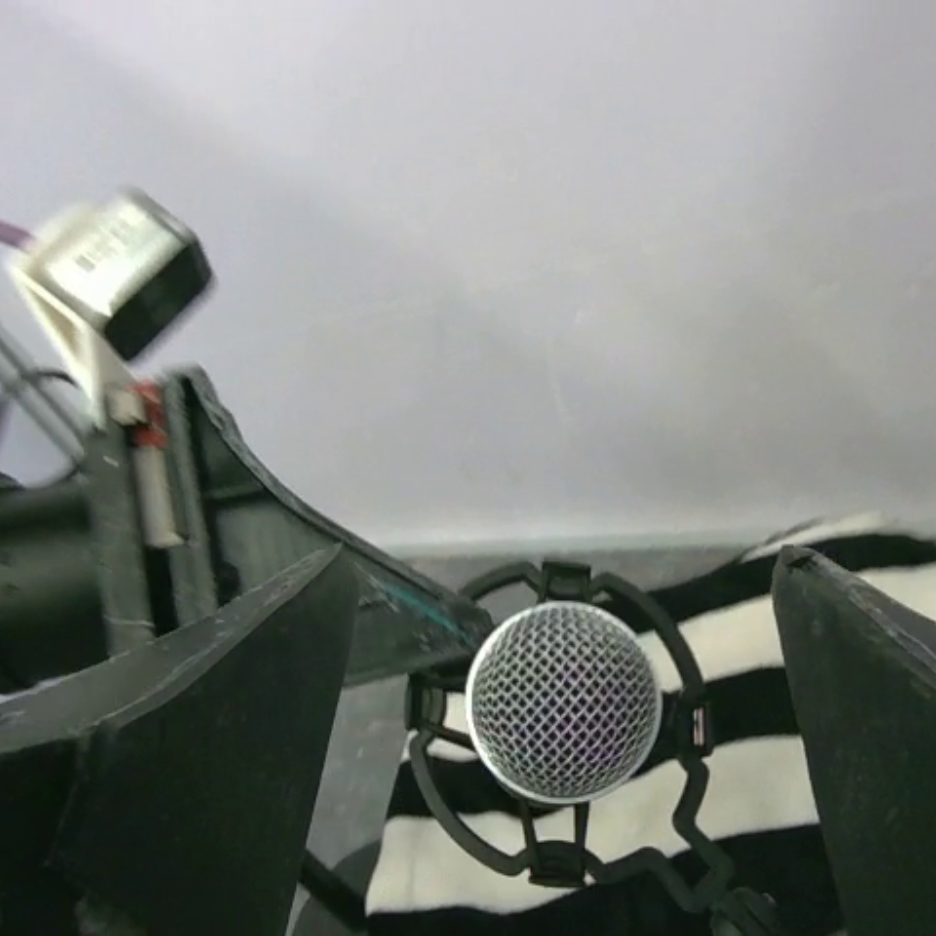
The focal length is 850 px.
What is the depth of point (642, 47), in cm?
46.8
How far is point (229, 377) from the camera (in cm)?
76.1
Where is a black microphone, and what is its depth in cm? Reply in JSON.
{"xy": [572, 720], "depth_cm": 21.5}
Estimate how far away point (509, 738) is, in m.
0.218
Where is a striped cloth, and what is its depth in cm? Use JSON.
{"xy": [439, 896], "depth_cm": 45.8}
